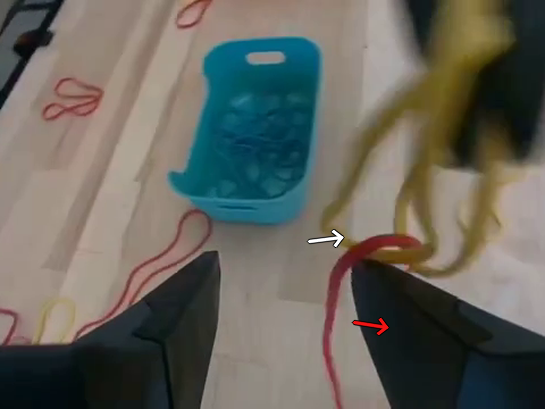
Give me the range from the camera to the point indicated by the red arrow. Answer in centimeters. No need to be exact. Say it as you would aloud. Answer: nine centimetres
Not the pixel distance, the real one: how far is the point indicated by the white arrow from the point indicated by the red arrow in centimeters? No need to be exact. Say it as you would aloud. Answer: twenty centimetres
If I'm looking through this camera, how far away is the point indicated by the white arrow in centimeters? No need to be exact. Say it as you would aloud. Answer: twenty-nine centimetres
